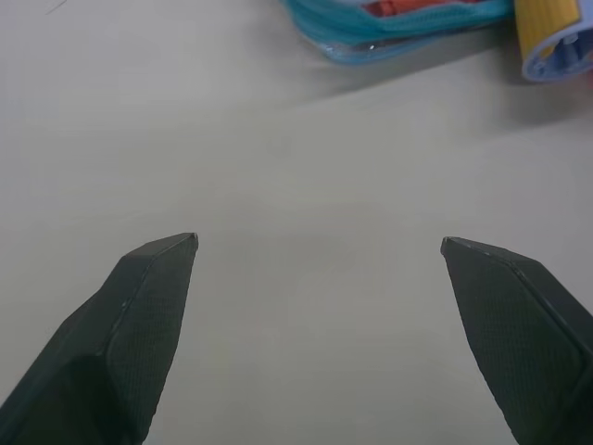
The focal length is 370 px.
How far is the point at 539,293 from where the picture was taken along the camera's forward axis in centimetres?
6.6

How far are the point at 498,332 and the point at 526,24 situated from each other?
167mm

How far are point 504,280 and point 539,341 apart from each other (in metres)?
0.014

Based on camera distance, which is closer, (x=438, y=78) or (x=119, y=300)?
(x=119, y=300)

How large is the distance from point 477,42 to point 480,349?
0.556ft

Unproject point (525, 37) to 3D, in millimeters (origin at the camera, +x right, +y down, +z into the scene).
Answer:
(109, -89, 171)

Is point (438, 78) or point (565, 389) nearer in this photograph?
point (565, 389)

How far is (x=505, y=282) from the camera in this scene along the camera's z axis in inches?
2.88

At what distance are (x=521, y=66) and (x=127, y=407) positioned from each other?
21.2 cm

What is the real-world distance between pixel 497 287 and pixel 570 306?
0.56 inches

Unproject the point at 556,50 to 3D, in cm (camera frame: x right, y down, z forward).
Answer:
(12.4, -8.3, 17.2)

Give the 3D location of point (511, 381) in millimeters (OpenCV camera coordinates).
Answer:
(42, 30, 70)

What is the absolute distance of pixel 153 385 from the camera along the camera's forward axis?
0.070 metres

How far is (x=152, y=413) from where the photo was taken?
2.78 inches

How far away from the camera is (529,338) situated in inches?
2.59

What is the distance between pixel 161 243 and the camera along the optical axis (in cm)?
8.7

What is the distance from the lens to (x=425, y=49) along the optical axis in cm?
19.0

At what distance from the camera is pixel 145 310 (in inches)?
2.63

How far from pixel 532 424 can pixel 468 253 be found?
1.48 inches

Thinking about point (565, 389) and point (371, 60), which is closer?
point (565, 389)

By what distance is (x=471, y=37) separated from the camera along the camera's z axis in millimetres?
187
